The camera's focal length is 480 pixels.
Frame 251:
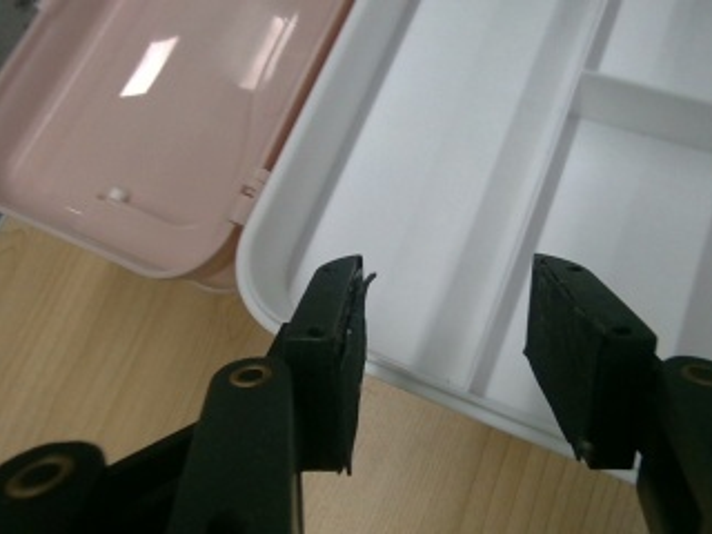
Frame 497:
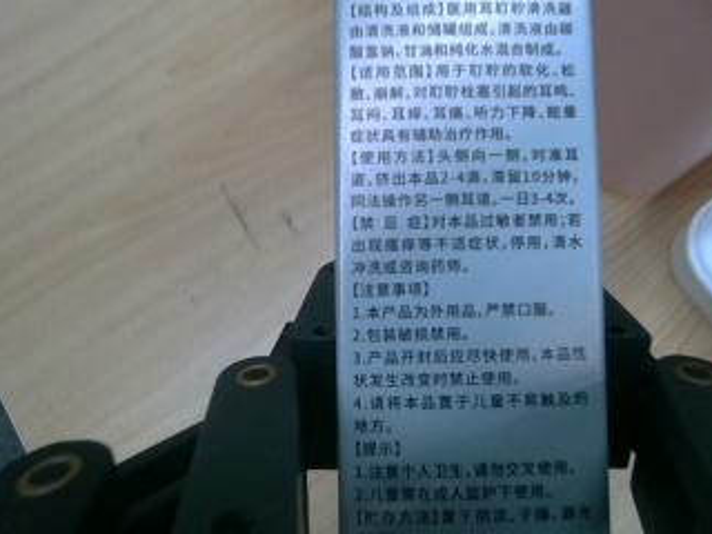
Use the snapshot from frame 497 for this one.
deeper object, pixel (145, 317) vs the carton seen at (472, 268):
Pixel (145, 317)
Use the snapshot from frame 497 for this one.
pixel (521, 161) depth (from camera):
2.8 in
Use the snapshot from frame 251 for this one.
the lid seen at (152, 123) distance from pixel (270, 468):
8.3 in
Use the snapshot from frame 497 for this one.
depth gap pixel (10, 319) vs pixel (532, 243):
7.8 in
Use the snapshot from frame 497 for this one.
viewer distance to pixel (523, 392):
2.7 in
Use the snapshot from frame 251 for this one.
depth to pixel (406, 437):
9.7 in
